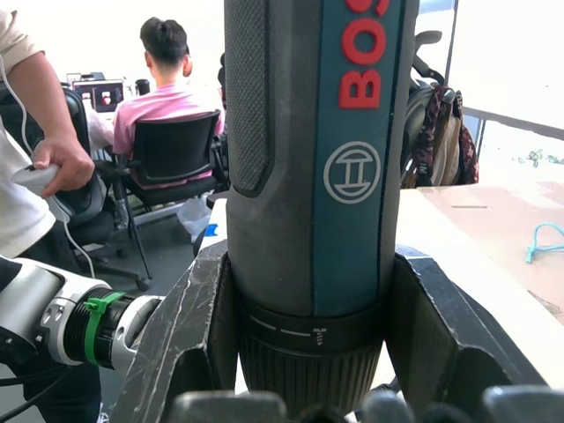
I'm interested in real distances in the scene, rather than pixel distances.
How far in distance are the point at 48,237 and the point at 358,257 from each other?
0.89 m

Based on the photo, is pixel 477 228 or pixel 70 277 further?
pixel 477 228

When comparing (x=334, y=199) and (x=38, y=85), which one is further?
(x=38, y=85)

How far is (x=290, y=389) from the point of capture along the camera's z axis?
7.9cm

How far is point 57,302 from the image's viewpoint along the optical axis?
259mm

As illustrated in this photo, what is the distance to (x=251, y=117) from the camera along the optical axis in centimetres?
6.2

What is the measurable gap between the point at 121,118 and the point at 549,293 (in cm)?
152.3

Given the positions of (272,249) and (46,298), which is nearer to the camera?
(272,249)

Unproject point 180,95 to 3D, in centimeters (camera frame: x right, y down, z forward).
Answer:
(-45.0, -50.8, 153.0)

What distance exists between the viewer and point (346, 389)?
0.265 feet

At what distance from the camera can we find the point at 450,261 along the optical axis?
45.5cm

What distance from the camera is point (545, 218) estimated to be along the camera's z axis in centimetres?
54.6

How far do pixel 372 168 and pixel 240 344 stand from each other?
0.05 meters

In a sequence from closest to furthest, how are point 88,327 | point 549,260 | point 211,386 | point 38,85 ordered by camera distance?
1. point 211,386
2. point 88,327
3. point 549,260
4. point 38,85

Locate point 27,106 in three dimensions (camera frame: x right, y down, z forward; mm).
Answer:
(-473, -193, 635)

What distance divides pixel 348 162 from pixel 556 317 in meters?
0.41

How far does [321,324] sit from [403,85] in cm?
4.9

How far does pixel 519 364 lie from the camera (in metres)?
0.06

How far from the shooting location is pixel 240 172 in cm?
6.7

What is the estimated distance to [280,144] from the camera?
60 mm

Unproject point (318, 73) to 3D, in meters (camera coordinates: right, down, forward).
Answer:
(0.006, -0.022, 0.057)

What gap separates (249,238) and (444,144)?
3.285ft

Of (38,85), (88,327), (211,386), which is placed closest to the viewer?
(211,386)
